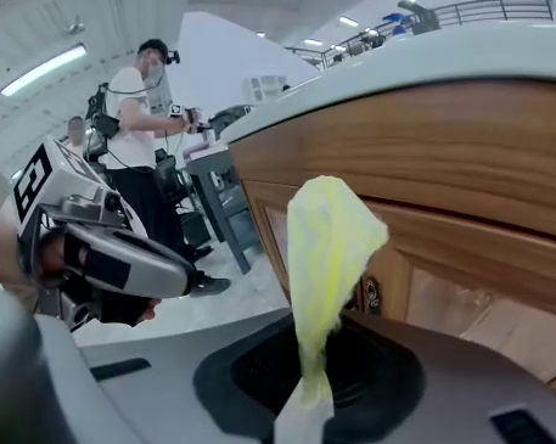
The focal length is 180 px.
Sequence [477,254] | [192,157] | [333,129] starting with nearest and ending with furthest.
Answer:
[477,254] < [333,129] < [192,157]

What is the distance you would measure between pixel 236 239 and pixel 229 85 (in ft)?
10.58

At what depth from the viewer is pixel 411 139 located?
0.08m

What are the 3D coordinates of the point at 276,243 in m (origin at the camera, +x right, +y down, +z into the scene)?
(-0.003, 0.046, 0.385)

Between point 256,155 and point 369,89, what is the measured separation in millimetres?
201

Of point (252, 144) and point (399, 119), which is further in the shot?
point (252, 144)

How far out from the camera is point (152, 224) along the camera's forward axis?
1064 millimetres

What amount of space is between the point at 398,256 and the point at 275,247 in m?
0.29

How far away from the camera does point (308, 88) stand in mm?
122

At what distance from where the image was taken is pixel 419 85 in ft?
0.20

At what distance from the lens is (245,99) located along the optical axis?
3157mm

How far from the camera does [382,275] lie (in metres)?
0.15

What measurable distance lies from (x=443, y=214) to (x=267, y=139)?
20.3 centimetres

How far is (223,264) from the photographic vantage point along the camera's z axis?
1.40 metres

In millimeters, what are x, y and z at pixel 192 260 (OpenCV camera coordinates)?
(-731, 330, 1544)

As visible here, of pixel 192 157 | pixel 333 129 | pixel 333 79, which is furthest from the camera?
pixel 192 157

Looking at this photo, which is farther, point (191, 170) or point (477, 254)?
point (191, 170)

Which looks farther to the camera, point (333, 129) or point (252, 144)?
point (252, 144)

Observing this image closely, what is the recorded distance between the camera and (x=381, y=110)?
0.287 ft

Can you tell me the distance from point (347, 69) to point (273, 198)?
0.21 meters

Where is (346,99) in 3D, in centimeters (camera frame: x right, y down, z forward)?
(4.3, -8.4, 10.3)

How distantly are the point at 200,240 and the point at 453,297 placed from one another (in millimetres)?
1947

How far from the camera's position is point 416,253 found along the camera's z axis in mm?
109
